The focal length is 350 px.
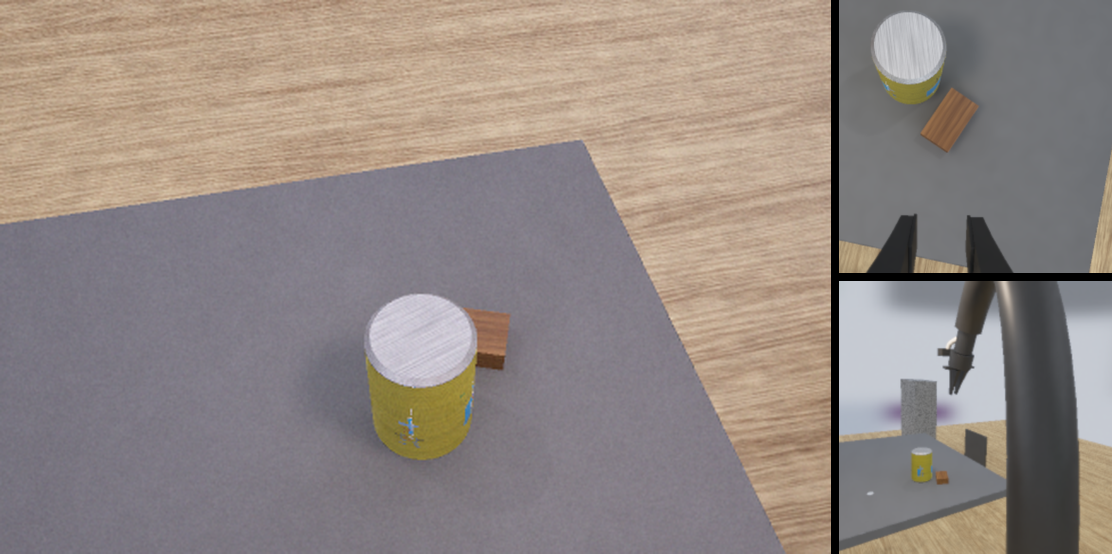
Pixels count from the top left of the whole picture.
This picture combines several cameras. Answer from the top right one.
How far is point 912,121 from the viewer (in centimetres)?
43.4

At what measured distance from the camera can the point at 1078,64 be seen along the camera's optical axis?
0.477 m

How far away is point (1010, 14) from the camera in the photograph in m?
0.469

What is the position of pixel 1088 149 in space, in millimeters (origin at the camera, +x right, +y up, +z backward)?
(147, -17, -468)

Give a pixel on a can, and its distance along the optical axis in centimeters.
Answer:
(909, 55), 33.1 centimeters

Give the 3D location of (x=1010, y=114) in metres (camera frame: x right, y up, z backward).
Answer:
(0.045, 0.029, -0.456)

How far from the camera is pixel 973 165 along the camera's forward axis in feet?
1.447

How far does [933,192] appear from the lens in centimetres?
42.9

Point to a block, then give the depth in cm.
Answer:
(949, 119), 42.1 cm

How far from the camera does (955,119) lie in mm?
422

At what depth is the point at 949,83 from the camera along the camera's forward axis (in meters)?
0.447

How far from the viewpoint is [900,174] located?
0.425 m
